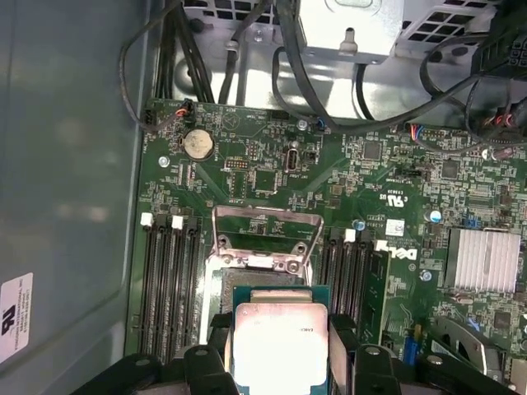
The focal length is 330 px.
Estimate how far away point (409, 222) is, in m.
0.238
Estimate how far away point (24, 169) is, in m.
0.118
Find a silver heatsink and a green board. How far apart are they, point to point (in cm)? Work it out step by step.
Silver heatsink: at (482, 262), depth: about 22.9 cm
Green board: at (375, 178), depth: about 23.7 cm
Offset in the image plane: about 9.5 cm
Depth offset = 23.7 - 22.9 = 0.8 cm
Distance = sqrt(offset in the image plane^2 + depth offset^2) = sqrt(9.5^2 + 0.8^2) = 9.5 cm
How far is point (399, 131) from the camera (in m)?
0.236
